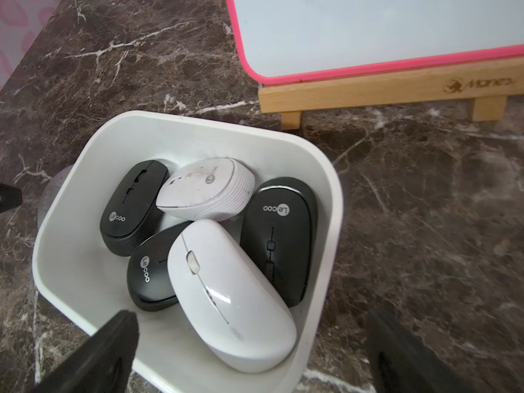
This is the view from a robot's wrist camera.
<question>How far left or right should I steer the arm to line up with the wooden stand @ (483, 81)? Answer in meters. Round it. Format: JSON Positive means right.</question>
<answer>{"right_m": 0.15}</answer>
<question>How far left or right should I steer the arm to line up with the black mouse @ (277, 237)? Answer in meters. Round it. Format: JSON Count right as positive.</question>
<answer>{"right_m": 0.02}</answer>
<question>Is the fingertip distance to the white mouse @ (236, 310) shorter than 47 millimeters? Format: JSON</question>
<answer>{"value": false}</answer>
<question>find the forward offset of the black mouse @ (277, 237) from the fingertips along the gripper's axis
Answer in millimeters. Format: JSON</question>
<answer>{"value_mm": 88}</answer>
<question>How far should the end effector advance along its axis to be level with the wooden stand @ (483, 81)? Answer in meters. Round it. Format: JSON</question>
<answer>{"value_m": 0.11}</answer>
